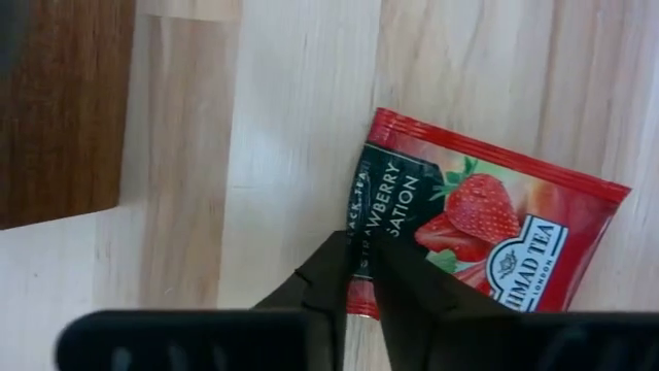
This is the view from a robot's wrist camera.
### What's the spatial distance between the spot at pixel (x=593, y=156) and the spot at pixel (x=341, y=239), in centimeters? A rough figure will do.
8 centimeters

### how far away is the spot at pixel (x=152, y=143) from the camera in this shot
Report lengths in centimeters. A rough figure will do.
9 centimeters

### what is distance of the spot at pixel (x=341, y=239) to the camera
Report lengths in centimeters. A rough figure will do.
9 centimeters

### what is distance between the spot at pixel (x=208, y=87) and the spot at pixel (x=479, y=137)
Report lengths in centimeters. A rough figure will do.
8 centimeters

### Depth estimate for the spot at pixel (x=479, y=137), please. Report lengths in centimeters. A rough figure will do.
9 centimeters

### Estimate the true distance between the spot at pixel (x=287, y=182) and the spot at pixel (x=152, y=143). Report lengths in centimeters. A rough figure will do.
4 centimeters

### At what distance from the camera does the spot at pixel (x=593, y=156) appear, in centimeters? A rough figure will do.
9 centimeters

